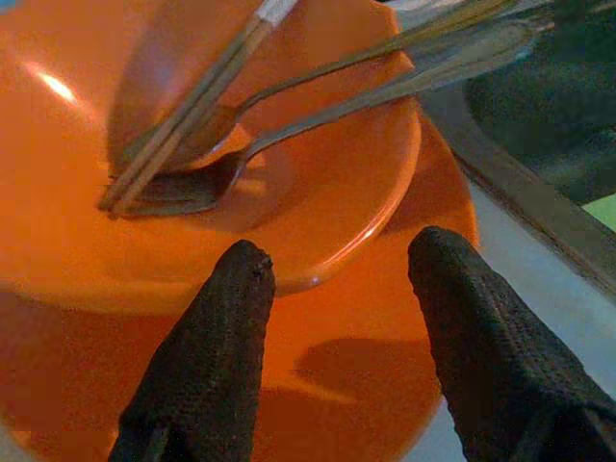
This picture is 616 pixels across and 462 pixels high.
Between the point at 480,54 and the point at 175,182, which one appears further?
the point at 175,182

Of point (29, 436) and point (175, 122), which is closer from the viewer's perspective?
point (29, 436)

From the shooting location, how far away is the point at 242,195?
185mm

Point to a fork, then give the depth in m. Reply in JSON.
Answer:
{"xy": [331, 113], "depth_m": 0.147}

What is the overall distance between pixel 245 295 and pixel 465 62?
114mm

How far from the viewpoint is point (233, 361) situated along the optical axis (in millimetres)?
65

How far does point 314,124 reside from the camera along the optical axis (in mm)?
149

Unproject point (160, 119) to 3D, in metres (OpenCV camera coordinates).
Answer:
(-0.074, -0.056, 0.190)

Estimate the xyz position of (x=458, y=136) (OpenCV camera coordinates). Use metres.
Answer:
(0.087, -0.058, 0.230)

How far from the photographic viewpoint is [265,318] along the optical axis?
87mm

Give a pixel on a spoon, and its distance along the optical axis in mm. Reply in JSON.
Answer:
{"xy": [385, 49], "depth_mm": 154}

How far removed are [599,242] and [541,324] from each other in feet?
0.474

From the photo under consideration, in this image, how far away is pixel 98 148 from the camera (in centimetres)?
18.4

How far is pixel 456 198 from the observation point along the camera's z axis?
0.182 meters

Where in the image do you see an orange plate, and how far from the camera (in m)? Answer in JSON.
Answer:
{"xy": [366, 386], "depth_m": 0.125}

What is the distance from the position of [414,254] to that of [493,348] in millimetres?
39

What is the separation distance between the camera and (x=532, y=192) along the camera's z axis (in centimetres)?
19.8

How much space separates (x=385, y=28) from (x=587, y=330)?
0.474 feet

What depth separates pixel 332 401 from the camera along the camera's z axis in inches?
4.83
